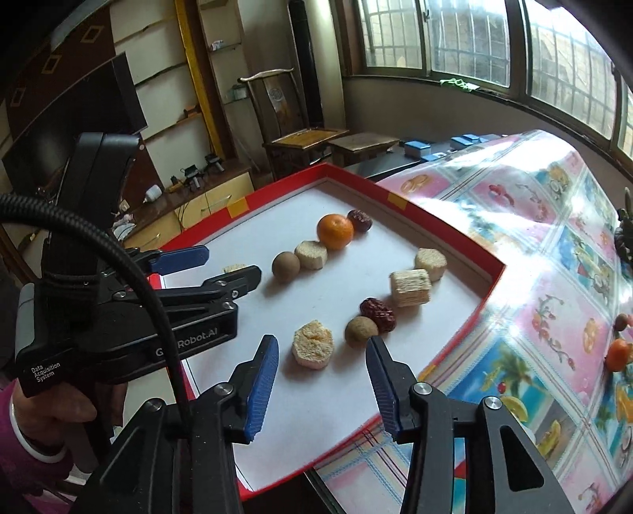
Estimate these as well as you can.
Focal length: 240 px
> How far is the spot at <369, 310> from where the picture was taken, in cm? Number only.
16.9
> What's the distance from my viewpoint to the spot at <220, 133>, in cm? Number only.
150.9
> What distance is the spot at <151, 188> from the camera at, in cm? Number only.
144.6
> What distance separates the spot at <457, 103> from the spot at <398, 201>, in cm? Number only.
135.5
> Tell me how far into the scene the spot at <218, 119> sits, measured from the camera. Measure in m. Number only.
1.420
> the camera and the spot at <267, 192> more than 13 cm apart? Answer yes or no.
Yes.
